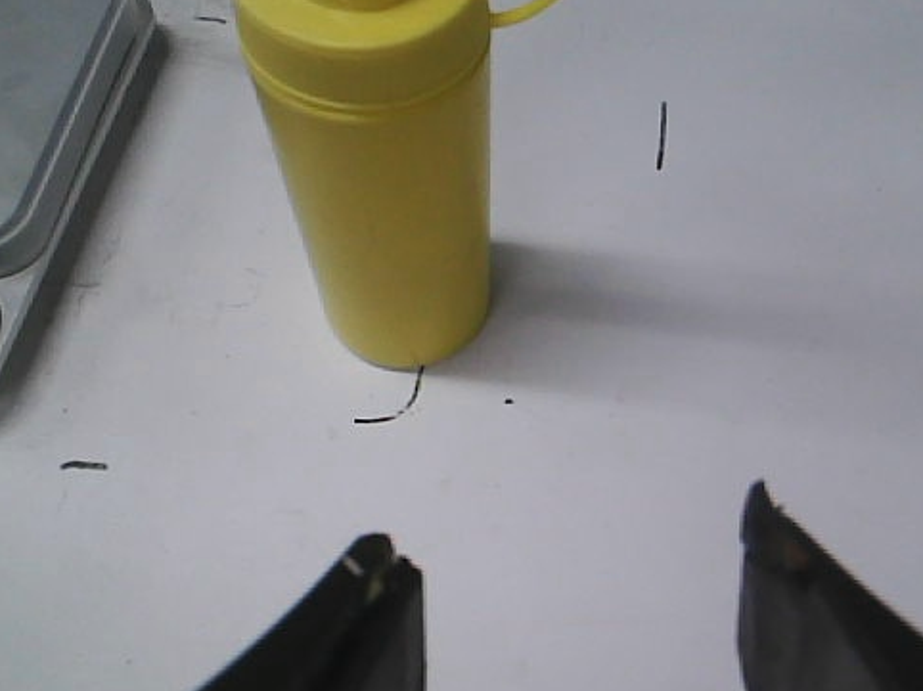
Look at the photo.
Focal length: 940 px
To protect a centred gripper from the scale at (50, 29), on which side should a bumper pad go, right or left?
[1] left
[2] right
1
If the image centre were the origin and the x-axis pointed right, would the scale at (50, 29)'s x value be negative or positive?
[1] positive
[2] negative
2
